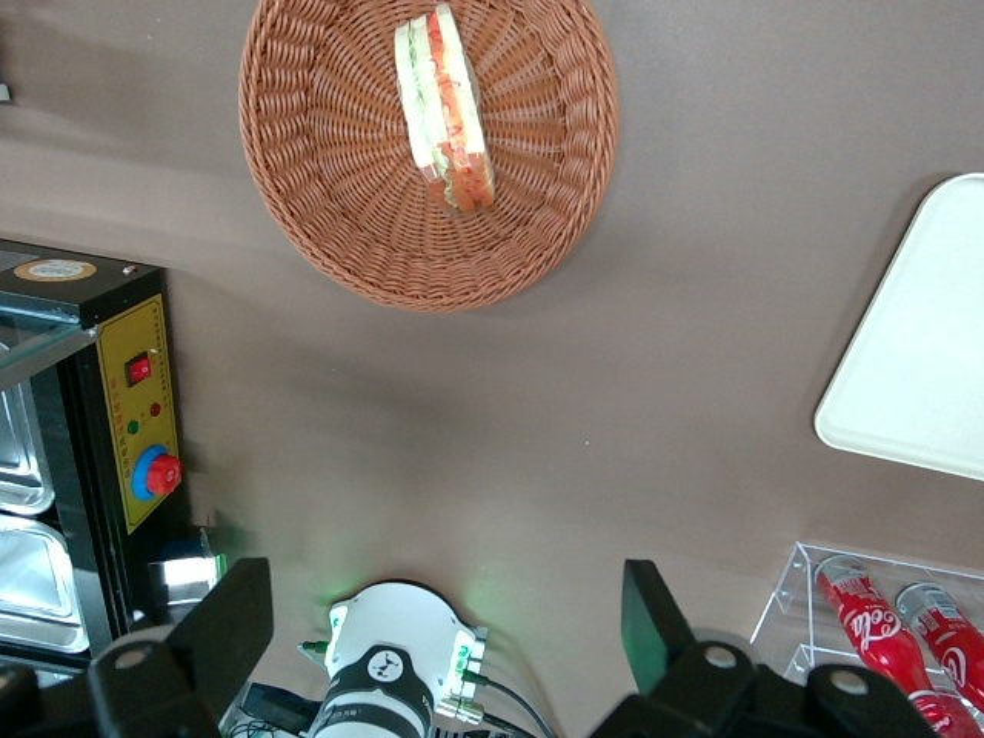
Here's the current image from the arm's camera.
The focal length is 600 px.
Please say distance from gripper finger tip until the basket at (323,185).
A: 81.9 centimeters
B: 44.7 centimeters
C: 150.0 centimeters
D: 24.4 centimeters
B
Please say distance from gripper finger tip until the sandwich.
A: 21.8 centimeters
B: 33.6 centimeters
B
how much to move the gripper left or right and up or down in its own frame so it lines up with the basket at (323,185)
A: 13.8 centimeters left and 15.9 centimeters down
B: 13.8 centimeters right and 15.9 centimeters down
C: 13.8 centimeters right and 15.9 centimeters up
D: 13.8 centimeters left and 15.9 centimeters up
D
